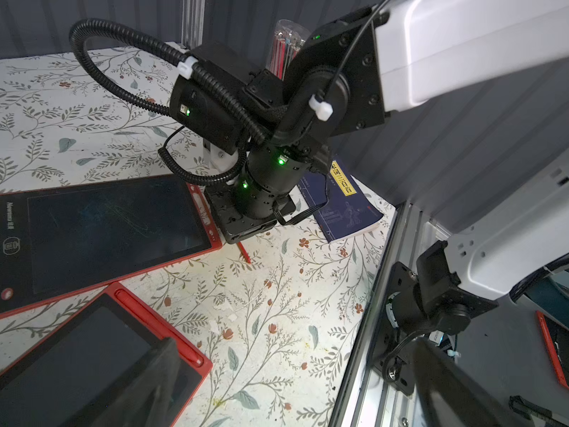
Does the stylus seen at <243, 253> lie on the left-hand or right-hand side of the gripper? left
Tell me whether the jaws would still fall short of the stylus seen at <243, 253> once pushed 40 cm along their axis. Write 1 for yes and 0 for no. 0
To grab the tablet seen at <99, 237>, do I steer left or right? left
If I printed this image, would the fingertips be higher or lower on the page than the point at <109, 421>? higher
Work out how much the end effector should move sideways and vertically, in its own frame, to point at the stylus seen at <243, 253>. 7.2 cm to the left, 12.2 cm down
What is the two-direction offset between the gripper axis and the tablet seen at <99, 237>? 23.7 cm to the left, 7.0 cm down
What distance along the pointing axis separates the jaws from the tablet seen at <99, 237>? ~18.8 cm
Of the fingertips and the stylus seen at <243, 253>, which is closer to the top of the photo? the stylus seen at <243, 253>
